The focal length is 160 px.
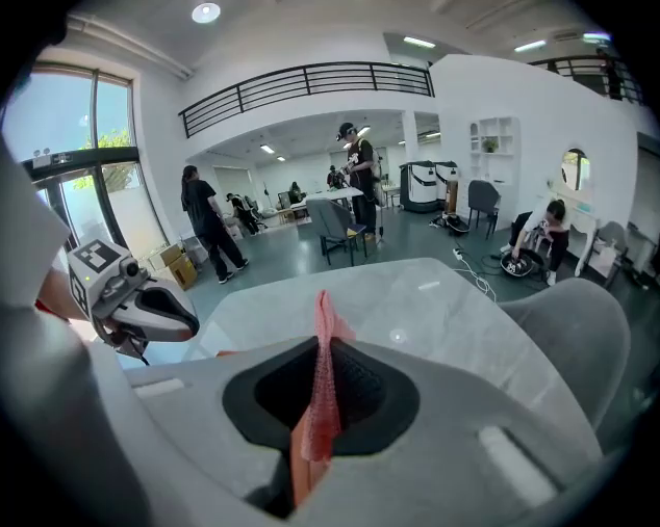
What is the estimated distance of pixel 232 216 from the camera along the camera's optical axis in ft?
12.027

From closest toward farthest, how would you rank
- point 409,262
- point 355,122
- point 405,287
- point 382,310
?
point 382,310 → point 405,287 → point 409,262 → point 355,122

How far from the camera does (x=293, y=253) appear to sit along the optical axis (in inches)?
92.58

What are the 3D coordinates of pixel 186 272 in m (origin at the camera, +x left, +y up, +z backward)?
(2.287, -0.164, -1.993)

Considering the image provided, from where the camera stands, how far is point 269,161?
4.407 metres

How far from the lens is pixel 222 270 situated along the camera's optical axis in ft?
6.363

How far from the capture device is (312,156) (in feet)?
14.786

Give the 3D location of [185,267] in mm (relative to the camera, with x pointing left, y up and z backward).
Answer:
(2302, -81, -1985)

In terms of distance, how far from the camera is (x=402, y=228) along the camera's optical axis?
2470 mm

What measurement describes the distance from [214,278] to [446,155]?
5.267 meters

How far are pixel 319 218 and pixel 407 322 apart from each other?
51.01 inches

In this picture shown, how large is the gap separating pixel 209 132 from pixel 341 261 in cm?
415.6

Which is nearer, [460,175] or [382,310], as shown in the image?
[382,310]

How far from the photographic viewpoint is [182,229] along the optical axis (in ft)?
8.013

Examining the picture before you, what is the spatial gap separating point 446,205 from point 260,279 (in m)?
3.717

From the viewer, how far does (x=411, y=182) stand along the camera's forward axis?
2.817m

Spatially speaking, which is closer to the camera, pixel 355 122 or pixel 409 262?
pixel 409 262
